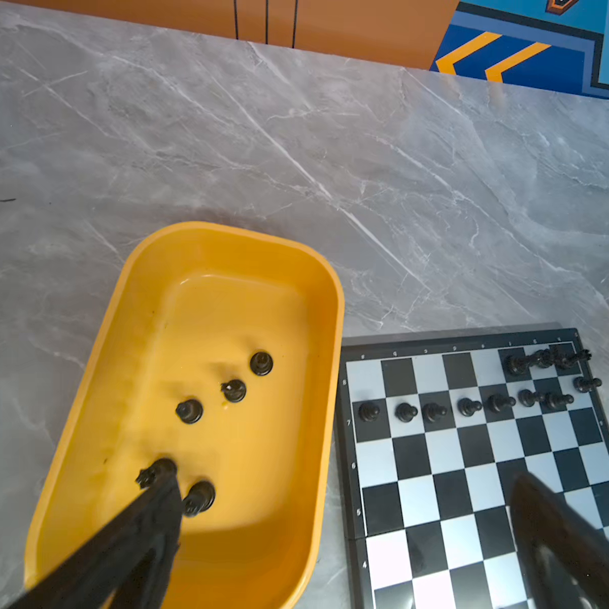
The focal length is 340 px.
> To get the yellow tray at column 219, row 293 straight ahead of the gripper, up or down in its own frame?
down
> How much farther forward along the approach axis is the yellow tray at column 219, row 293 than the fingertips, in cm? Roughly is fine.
22 cm
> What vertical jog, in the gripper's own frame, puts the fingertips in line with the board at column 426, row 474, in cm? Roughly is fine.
17 cm down
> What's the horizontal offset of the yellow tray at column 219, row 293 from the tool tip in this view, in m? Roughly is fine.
0.12 m left
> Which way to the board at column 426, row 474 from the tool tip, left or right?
right
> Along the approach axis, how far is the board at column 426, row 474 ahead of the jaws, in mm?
136 mm
